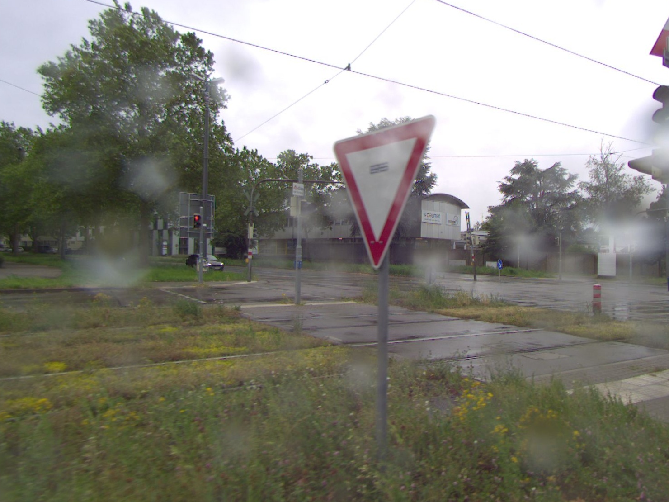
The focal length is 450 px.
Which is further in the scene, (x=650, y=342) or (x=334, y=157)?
(x=650, y=342)

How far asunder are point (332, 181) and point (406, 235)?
581 millimetres

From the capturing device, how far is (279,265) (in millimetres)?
45282

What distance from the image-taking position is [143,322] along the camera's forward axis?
28.2 ft

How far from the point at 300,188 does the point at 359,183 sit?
34.2ft

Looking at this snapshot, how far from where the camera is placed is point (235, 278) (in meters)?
24.0

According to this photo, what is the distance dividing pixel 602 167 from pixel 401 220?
48.1m

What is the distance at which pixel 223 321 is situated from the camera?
876 cm

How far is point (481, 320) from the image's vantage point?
9.70 metres

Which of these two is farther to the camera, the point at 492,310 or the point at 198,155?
the point at 198,155

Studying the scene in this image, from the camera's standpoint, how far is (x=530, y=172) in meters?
73.8

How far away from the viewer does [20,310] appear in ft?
30.1

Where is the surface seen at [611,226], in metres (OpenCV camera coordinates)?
(28.32, -2.39, 43.21)

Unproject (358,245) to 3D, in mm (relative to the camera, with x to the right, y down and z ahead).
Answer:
(133, -26, 2401)

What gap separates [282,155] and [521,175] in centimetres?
4027

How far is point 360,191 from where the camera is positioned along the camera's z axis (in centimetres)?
238

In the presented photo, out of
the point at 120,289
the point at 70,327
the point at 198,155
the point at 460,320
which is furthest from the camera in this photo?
the point at 198,155

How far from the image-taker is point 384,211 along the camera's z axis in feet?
7.24

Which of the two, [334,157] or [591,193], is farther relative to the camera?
[591,193]

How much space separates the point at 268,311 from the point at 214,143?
23.9 meters

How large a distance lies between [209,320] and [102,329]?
6.08 feet

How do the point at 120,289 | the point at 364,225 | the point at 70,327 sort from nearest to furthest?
the point at 364,225 < the point at 70,327 < the point at 120,289

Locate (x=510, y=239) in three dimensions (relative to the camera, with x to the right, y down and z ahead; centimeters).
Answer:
(1910, -115, 4672)
